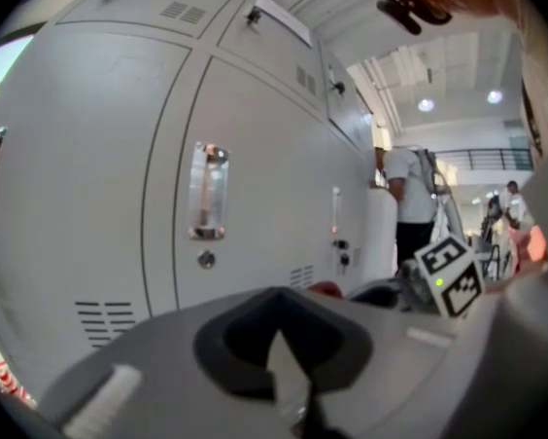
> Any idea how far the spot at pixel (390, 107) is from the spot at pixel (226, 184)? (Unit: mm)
6421 millimetres.
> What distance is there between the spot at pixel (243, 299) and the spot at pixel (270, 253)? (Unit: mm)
129 millimetres.
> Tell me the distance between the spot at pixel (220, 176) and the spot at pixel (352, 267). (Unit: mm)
463 millimetres.
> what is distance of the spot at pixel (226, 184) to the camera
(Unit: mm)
169 millimetres.
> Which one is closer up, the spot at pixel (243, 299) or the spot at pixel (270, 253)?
The spot at pixel (243, 299).
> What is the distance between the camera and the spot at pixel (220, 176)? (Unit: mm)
163 millimetres.
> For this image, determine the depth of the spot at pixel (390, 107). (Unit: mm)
3432 millimetres.
